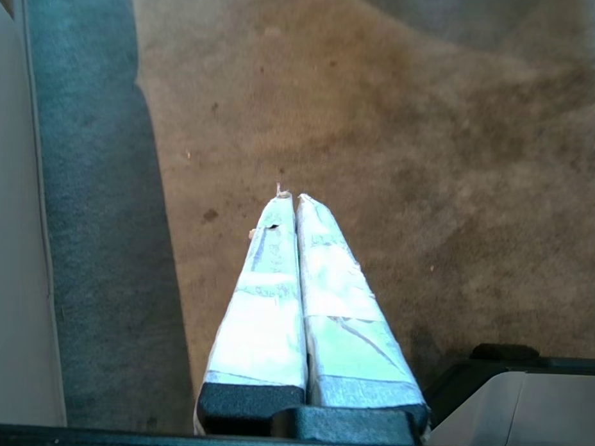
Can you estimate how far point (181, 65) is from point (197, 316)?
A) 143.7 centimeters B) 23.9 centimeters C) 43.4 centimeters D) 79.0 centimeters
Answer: C)
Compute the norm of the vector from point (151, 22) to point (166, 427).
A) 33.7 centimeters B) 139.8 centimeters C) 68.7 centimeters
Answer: C)
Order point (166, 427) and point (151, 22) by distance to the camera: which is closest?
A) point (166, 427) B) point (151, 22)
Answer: A)
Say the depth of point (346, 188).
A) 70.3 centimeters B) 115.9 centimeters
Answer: A)
